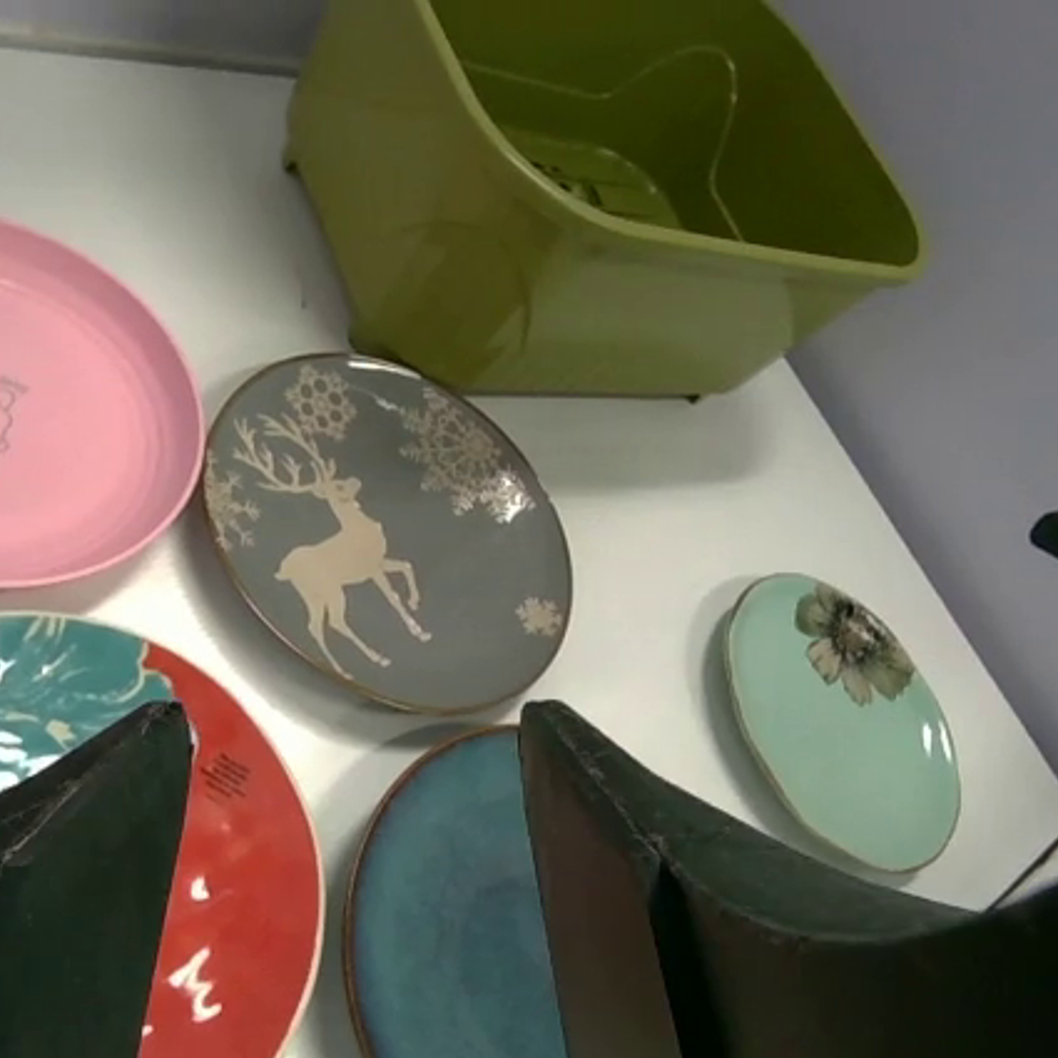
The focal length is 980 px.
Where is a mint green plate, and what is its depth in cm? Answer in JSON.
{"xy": [837, 710], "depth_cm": 62.7}
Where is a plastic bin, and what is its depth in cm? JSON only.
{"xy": [705, 192], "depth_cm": 75.5}
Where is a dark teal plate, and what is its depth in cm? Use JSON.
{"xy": [444, 947], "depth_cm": 42.0}
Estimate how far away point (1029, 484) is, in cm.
70.7
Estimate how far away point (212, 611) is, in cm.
44.8
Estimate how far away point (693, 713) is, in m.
0.57
